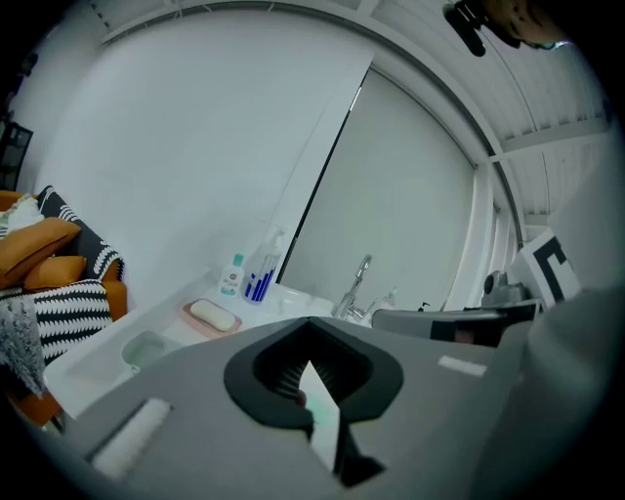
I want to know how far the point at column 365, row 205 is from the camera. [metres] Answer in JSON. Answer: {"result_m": 0.747}
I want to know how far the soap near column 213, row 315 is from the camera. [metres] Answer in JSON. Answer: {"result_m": 0.248}
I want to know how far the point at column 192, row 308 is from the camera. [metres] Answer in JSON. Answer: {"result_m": 0.241}
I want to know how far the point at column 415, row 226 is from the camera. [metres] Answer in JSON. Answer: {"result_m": 0.840}
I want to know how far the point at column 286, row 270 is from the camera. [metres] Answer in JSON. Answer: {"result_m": 0.682}
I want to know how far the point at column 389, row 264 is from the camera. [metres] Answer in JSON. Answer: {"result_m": 0.810}
